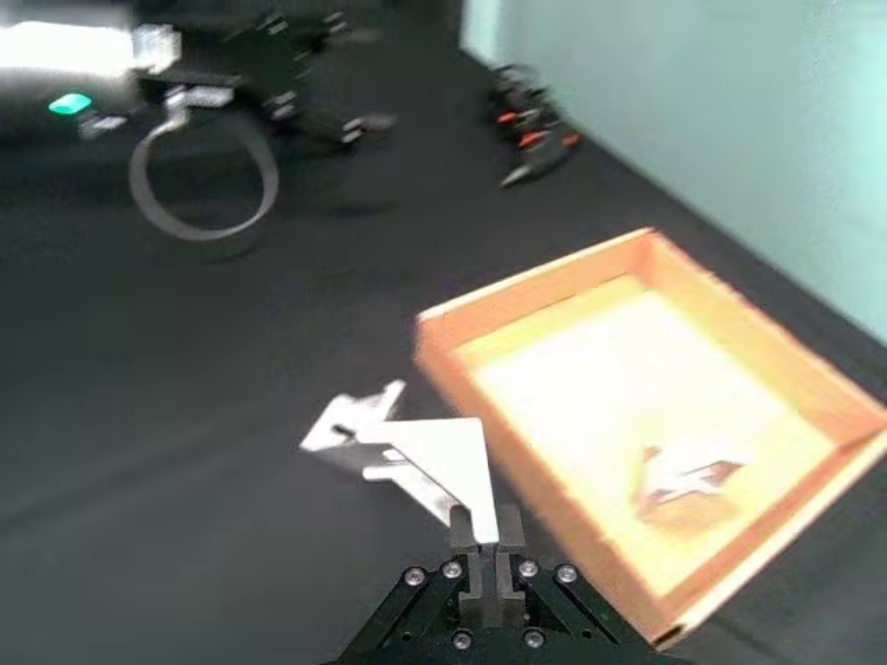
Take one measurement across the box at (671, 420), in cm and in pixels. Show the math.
True size ~ 20.1 cm
Edges: (535, 269), (784, 546)
Size in the image = sqrt((784 - 535)**2 + (546 - 269)**2) = 372 px
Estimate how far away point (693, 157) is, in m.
0.794
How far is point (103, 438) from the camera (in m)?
0.280
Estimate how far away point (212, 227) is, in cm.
40.2
